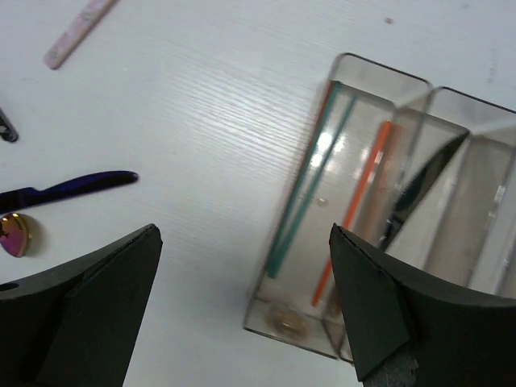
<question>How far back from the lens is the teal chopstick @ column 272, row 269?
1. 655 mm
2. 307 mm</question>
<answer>2. 307 mm</answer>
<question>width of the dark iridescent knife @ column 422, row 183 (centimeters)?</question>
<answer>1.9 cm</answer>
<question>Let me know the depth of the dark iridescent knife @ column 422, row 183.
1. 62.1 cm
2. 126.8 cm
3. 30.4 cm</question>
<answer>3. 30.4 cm</answer>
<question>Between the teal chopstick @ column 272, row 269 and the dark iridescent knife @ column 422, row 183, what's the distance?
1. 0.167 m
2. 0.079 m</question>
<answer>1. 0.167 m</answer>
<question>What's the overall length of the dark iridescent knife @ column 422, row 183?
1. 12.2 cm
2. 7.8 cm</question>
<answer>1. 12.2 cm</answer>
